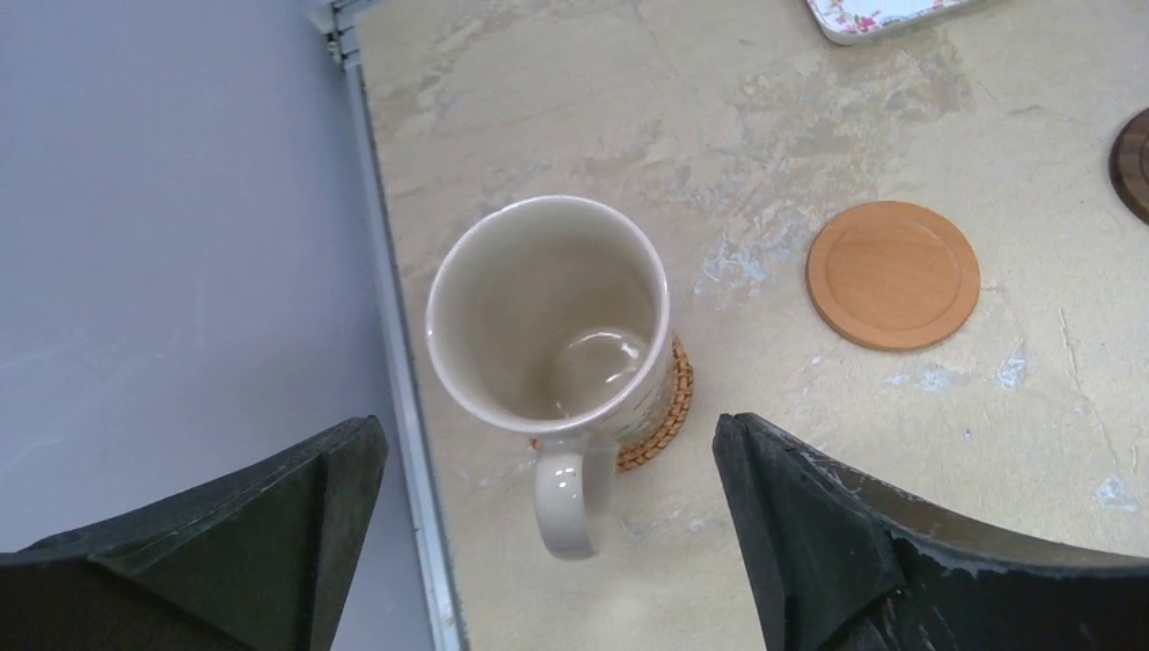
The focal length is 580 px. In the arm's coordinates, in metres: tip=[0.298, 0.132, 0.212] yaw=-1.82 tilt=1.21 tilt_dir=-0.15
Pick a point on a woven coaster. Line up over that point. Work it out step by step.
Woven coaster: at (640, 450)
Spot straight below the gripper: (657, 497)
Offset right in the picture ≈ -0.007 m
Offset up in the picture ≈ 0.025 m
Picture right, in the arm's axes = (cos(yaw), sin(yaw)) = (cos(-1.82), sin(-1.82)) = (-0.247, -0.969)
Picture up, in the arm's axes = (-sin(yaw), cos(yaw)) = (0.969, -0.247)
Move = offset right * picture right + offset up * picture up = -0.007 * (-0.247, -0.969) + 0.025 * (0.969, -0.247) = (0.026, 0.001) m
Goal = tip + move = (0.298, 0.132) + (0.026, 0.001) = (0.324, 0.133) m
Distance to move = sqrt(0.026^2 + 0.001^2) = 0.026 m
Lined up before the move (within 0.02 m)? 0.026 >= 0.02, so no
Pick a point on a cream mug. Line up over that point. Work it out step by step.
Cream mug: at (548, 305)
Spot straight below the gripper: (657, 497)
Offset right in the picture ≈ -0.041 m
Offset up in the picture ≈ 0.089 m
Picture right, in the arm's axes = (cos(yaw), sin(yaw)) = (cos(-1.82), sin(-1.82)) = (-0.247, -0.969)
Picture up, in the arm's axes = (-sin(yaw), cos(yaw)) = (0.969, -0.247)
Move = offset right * picture right + offset up * picture up = -0.041 * (-0.247, -0.969) + 0.089 * (0.969, -0.247) = (0.096, 0.018) m
Goal = tip + move = (0.298, 0.132) + (0.096, 0.018) = (0.394, 0.150) m
Distance to move = sqrt(0.096^2 + 0.018^2) = 0.098 m
Lined up before the move (within 0.02 m)? 0.098 >= 0.02, so no
